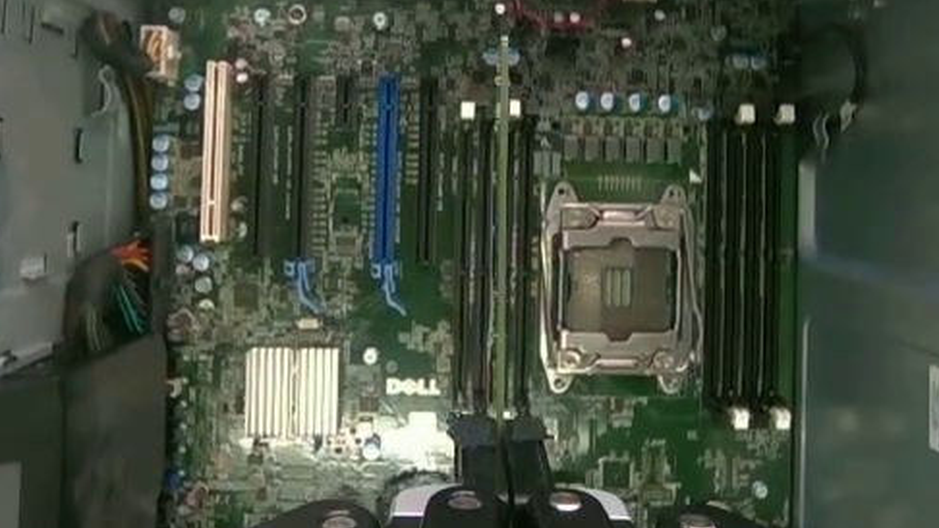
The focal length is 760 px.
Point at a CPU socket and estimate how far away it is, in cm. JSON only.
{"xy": [619, 298], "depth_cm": 37.5}
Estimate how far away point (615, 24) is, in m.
0.383
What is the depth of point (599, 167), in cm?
37.9
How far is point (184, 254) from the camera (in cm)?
36.3
